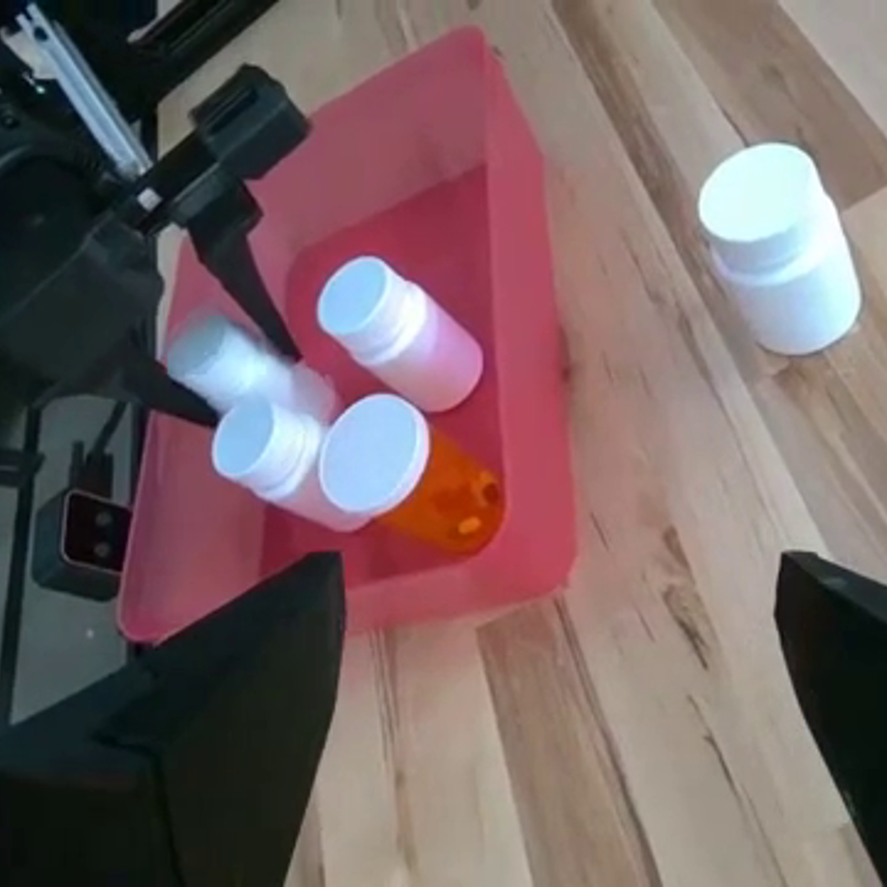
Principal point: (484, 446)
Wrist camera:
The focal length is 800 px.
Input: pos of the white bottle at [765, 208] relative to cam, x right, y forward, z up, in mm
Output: (80, 237, 70)
